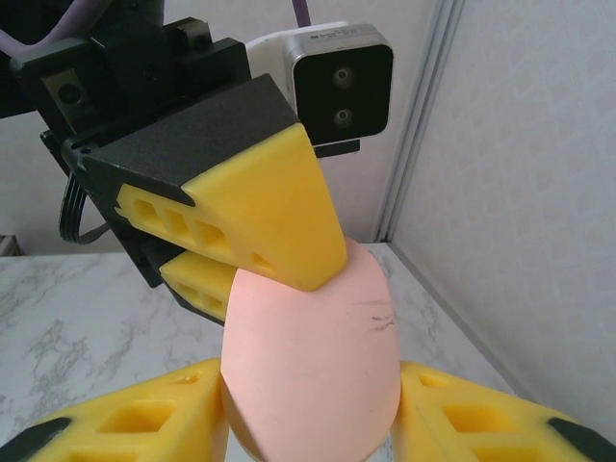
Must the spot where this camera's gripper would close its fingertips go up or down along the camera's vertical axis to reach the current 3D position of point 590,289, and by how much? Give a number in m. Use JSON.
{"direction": "down", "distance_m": 0.035}

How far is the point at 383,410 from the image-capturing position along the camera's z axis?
78 millimetres

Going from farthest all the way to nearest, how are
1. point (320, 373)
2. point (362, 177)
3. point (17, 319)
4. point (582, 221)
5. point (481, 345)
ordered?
point (362, 177), point (481, 345), point (17, 319), point (582, 221), point (320, 373)

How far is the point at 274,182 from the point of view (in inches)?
3.37

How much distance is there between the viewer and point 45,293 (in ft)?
1.790

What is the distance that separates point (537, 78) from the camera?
0.506 metres

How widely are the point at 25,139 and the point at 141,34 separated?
613 mm

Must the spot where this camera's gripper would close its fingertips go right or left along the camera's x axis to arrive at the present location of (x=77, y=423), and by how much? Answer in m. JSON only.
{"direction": "left", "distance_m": 0.039}

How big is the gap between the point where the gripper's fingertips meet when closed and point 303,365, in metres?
0.016

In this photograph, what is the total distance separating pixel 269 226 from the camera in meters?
0.084

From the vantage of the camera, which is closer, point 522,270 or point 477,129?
point 522,270

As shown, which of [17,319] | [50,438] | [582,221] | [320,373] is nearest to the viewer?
[50,438]

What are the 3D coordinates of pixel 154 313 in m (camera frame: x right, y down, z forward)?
(-0.226, 0.120, 0.546)

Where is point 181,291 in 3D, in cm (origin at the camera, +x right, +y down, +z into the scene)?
(-4.6, 2.2, 13.5)

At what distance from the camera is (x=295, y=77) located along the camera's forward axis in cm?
14.8

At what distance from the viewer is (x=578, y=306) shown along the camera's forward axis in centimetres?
46.6

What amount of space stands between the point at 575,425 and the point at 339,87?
13.4 centimetres

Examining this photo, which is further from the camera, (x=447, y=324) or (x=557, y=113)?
(x=447, y=324)

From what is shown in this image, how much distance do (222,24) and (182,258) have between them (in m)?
0.557

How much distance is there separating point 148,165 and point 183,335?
479mm

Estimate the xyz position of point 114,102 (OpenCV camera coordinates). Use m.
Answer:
(-0.062, -0.041, 0.119)

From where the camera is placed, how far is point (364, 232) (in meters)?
0.896

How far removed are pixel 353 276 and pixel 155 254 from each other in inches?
3.20

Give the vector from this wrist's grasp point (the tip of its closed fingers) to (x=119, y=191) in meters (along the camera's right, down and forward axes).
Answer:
(-0.051, -0.046, 0.006)

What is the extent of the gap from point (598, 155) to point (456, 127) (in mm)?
255

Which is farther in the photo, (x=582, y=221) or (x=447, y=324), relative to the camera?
(x=447, y=324)

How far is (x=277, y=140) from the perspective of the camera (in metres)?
0.087
